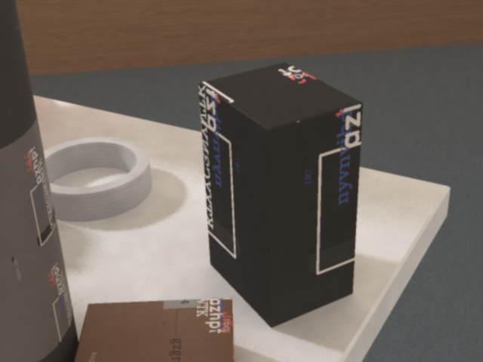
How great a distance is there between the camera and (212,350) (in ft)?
1.214

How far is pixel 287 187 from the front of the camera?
0.394 m

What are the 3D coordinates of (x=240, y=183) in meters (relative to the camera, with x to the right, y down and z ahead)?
(-0.001, 0.002, 0.416)

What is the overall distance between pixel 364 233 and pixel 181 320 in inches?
7.10

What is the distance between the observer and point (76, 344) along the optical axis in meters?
0.395

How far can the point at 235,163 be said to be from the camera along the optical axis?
0.415m

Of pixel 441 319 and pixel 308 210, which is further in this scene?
pixel 441 319

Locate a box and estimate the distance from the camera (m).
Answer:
(281, 188), 0.392 m

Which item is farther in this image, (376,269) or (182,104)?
(182,104)

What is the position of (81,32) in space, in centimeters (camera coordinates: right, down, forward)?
(-71.1, -66.1, 326.1)

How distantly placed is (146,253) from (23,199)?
0.627ft

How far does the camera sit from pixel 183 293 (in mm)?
467

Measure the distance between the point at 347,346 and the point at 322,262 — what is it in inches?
1.99

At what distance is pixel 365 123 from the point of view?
277.0 centimetres

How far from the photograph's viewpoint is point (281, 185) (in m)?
0.391

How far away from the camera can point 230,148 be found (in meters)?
0.415

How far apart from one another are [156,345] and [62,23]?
305.4 cm

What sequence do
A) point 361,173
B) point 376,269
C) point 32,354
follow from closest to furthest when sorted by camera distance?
point 32,354 → point 376,269 → point 361,173
